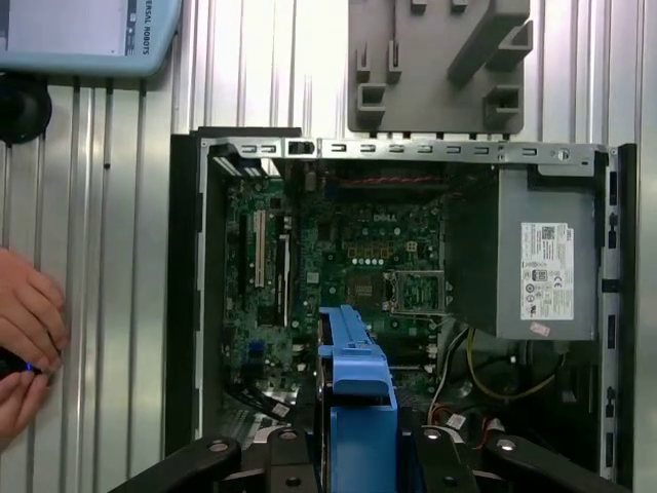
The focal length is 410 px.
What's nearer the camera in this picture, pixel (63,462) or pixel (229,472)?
pixel (229,472)

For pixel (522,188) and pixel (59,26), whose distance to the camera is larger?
pixel (59,26)

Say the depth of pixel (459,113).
0.480 metres

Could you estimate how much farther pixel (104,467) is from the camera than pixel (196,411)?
0.170 metres

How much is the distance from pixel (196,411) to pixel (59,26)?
0.456 metres

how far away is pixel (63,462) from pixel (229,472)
0.518 metres

